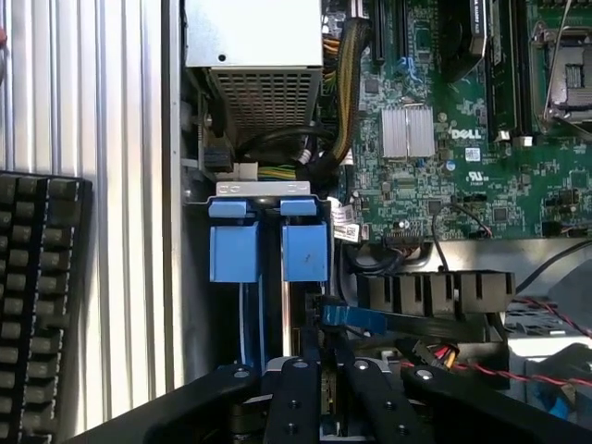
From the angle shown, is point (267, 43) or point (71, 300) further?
point (71, 300)

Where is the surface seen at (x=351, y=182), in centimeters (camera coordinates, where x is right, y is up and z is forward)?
(4.0, 3.1, 25.9)

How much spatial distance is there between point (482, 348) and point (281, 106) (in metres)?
0.197

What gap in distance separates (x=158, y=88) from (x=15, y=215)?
0.161 m

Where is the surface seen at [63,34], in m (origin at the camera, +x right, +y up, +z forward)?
(-0.213, 0.176, 0.331)

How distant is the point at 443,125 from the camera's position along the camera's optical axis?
317 millimetres

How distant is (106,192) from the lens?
0.327 meters

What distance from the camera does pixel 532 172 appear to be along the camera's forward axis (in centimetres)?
31.9

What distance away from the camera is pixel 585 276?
0.838 ft

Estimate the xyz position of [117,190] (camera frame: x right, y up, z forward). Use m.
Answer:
(-0.162, 0.033, 0.328)

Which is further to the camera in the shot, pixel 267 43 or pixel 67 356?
pixel 67 356

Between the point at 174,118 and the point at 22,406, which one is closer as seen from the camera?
the point at 174,118

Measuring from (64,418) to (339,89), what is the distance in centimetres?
34.5

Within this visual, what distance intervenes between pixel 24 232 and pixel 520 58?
43.6cm

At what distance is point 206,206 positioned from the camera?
0.174 meters

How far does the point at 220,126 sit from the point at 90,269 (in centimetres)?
20.8

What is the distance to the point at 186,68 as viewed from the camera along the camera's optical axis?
166 mm

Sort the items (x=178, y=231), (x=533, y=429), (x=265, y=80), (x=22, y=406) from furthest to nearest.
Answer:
(x=22, y=406) > (x=265, y=80) > (x=178, y=231) > (x=533, y=429)

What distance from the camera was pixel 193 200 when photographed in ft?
0.575

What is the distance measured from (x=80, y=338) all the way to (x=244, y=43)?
29.2 centimetres

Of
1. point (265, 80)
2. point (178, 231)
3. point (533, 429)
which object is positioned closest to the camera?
point (533, 429)

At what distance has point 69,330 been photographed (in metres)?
0.307

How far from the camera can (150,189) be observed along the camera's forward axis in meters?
0.330
